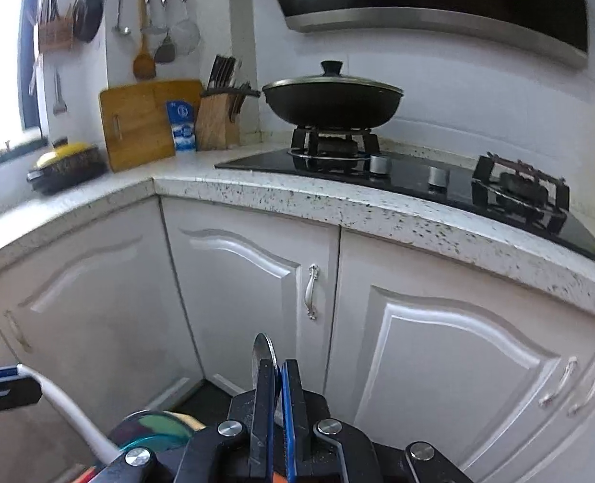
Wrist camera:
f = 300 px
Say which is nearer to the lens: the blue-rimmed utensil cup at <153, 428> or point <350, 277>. the blue-rimmed utensil cup at <153, 428>
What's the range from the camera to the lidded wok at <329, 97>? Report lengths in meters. 0.530 meters
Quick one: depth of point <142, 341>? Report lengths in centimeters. 67.1 centimeters
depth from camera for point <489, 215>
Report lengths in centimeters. 34.9 centimeters
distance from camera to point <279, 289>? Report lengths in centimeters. 53.8 centimeters
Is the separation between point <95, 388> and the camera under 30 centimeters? no
